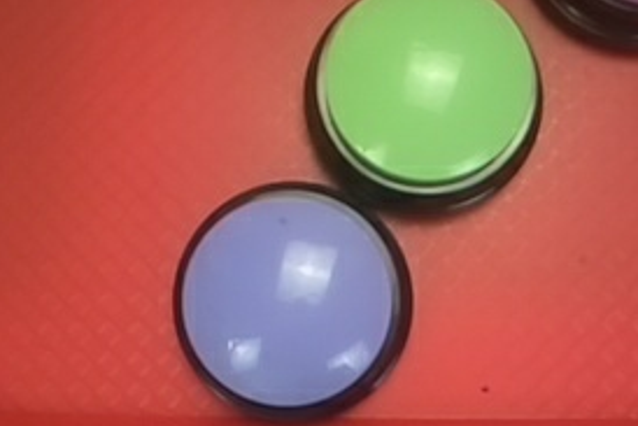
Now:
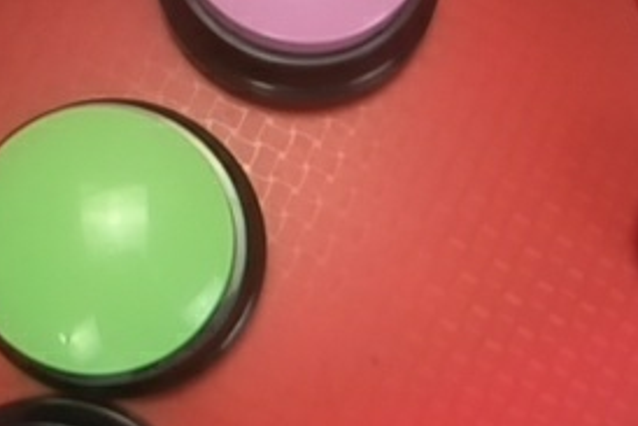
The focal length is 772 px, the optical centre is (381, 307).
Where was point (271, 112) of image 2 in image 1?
[571, 41]
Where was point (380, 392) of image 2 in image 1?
[577, 286]
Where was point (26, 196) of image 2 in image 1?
[388, 29]
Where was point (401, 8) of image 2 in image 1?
out of view
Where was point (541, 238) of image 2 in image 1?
out of view
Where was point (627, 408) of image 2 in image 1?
out of view
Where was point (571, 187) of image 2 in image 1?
out of view
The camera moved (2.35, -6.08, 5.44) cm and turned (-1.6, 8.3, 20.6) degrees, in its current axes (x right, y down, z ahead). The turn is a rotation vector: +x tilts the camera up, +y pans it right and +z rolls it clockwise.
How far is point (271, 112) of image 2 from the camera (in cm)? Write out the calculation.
Match in image 1: (571, 41)
Lens distortion: small
Without the rotation = (571, 41) rotated by (1.6, -8.3, -20.6) degrees = (351, -9)
Disparity in y = -9 - 112 = -121 px
Pixels from centre = -9 - 307 = -316 px
Depth = (focal length * move down - pixels from centre * move ahead) / disparity = (772 * (-6.08) - (-316) * 5.44) / (-121) = (-4693.76 - (-1719.04)) / (-121) = -2974.72 / (-121) = 24.6 cm
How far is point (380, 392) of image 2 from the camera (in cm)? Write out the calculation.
Match in image 1: (577, 286)
Lens distortion: small
Without the rotation = (577, 286) rotated by (1.6, -8.3, -20.6) degrees = (441, 219)
Disparity in y = 219 - 392 = -173 px
Pixels from centre = 219 - 307 = -88 px
Depth = (focal length * move down - pixels from centre * move ahead) / disparity = (772 * (-6.08) - (-88) * 5.44) / (-173) = (-4693.76 - (-478.72)) / (-173) = -4215.04 / (-173) = 24.4 cm
